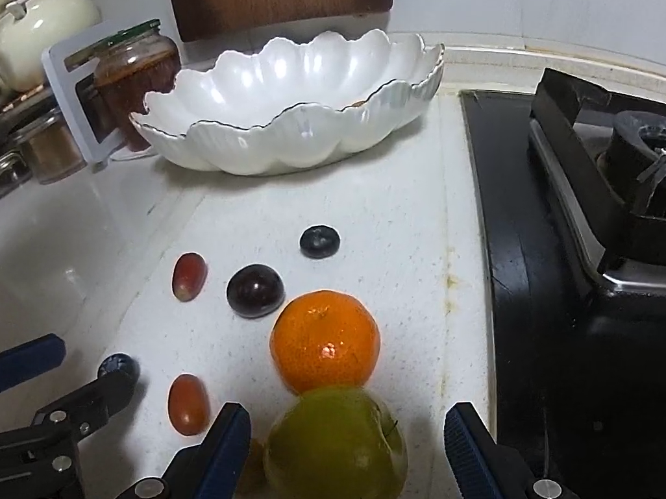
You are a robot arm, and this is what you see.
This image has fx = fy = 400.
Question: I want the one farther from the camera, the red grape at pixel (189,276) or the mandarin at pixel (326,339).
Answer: The red grape.

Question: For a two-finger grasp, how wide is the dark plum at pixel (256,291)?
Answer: 30 mm.

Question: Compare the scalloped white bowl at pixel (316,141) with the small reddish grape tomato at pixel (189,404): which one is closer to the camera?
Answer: The small reddish grape tomato.

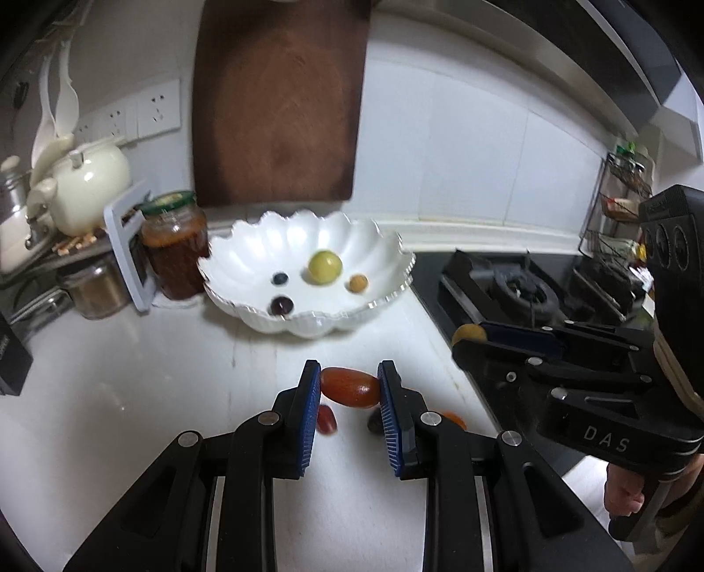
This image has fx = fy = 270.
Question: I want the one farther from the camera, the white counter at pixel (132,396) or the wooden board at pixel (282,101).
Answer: The wooden board.

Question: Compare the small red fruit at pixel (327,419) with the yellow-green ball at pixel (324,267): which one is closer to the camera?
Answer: The small red fruit.

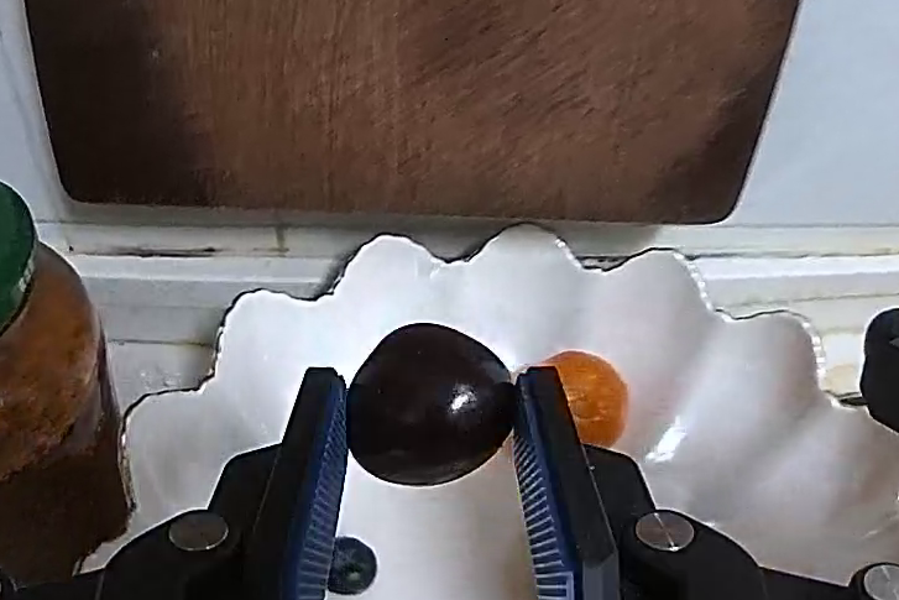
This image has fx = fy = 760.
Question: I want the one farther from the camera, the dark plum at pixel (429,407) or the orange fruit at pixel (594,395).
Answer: The orange fruit.

